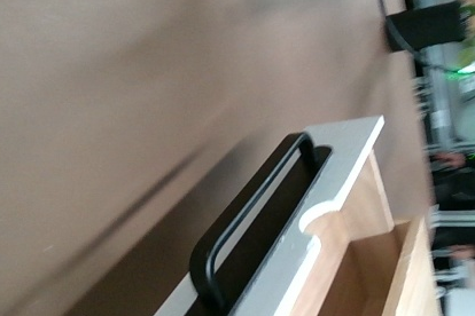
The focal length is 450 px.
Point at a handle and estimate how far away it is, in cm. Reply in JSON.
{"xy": [219, 289], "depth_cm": 24.0}
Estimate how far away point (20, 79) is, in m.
0.31
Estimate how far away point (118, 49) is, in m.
0.39
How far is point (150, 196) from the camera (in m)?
0.41
